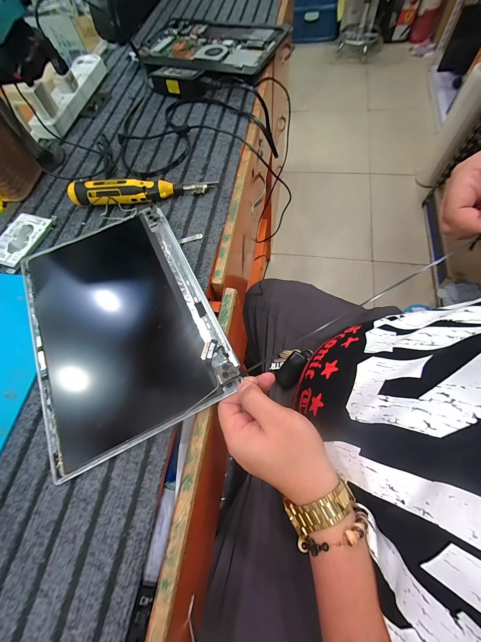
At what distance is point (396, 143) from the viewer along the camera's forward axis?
147.3 cm

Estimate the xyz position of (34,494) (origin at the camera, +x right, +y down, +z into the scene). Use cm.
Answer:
(-21.5, 18.0, 26.6)

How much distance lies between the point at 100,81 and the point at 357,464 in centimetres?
87.6

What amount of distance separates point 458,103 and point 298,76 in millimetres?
889

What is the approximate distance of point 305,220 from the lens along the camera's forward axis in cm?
129.6

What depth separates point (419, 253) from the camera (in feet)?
3.920

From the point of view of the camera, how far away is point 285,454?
229mm

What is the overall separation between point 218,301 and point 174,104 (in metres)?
0.437

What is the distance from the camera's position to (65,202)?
1.441ft

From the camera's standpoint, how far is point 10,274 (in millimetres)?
379

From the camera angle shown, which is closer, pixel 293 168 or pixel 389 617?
pixel 389 617

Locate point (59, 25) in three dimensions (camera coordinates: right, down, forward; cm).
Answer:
(-90.9, -148.4, 128.7)

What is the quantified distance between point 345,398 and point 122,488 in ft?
0.848

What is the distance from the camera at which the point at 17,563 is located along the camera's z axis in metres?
0.243

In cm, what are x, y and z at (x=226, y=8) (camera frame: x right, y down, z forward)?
(-3.6, -82.2, 67.5)

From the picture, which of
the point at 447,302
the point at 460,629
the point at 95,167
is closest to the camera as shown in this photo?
the point at 460,629

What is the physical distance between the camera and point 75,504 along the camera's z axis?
260 mm

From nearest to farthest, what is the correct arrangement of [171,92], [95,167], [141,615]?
[141,615], [95,167], [171,92]

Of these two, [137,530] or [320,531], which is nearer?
[320,531]

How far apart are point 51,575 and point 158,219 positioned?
0.425 metres

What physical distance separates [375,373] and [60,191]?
0.574 meters

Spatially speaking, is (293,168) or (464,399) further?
(293,168)

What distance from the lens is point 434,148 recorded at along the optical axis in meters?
1.430
